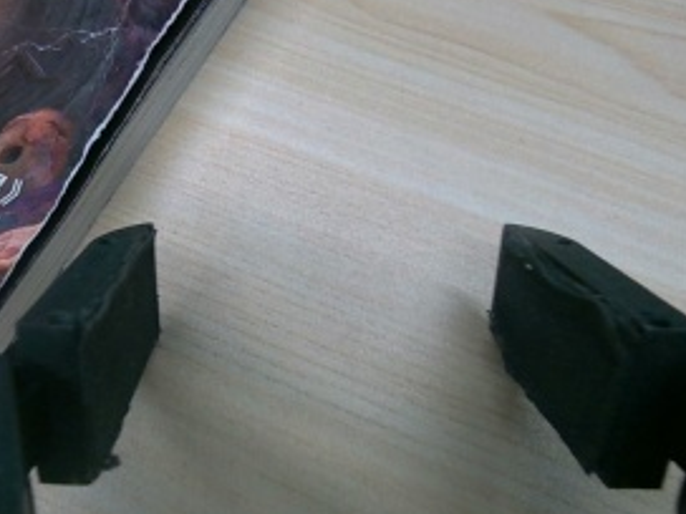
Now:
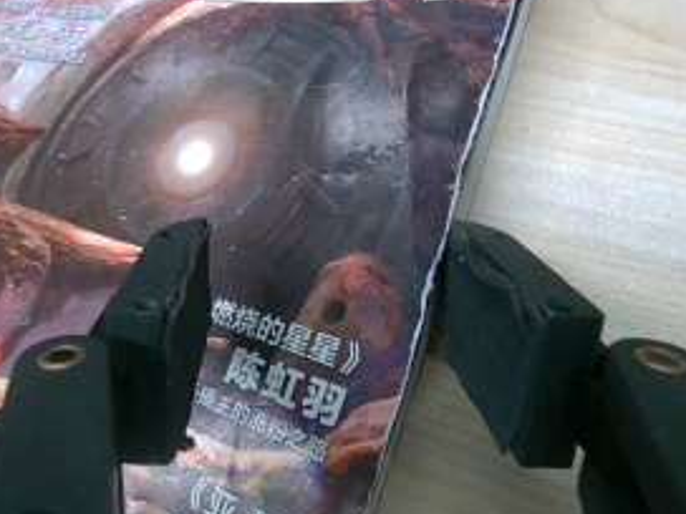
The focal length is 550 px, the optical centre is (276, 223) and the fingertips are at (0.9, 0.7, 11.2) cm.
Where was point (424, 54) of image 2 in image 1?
out of view
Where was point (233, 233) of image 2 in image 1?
out of view
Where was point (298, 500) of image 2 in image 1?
out of view
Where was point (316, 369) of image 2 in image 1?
out of view
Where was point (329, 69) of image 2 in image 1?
out of view
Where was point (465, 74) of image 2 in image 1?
out of view
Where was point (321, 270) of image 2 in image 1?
[10, 121]
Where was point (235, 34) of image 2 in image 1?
out of view
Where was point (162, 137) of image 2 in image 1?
out of view
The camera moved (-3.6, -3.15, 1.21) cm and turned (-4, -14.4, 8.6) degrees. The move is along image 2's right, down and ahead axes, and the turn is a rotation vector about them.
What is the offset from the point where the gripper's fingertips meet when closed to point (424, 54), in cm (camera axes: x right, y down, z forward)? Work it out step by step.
Match in image 1: out of view, so can't triangulate
Estimated depth: about 11.1 cm
Right of the camera = (x - centre x) * depth / focal length = (424 - 276) * 11.1 / 550 = 3.0 cm
Down from the camera = (y - centre y) * depth / focal length = (54 - 223) * 11.1 / 550 = -3.4 cm
Offset = (right, down, depth) - fingertips = (3.0, -3.4, 11.1) - (0.9, 0.7, 11.2) = (2.1, -4.1, -0.1) cm
If I closed now, would that point be between the fingertips? no
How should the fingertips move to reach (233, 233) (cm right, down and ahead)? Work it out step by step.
Match in image 1: out of view, so can't triangulate
Estimated depth: about 11.7 cm
Right of the camera = (x - centre x) * depth / focal length = (233 - 276) * 11.7 / 550 = -0.9 cm
Down from the camera = (y - centre y) * depth / focal length = (233 - 223) * 11.7 / 550 = 0.2 cm
Offset = (right, down, depth) - fingertips = (-0.9, 0.2, 11.7) - (0.9, 0.7, 11.2) = (-1.8, -0.5, 0.5) cm
If I closed now, would that point be between the fingertips? maybe
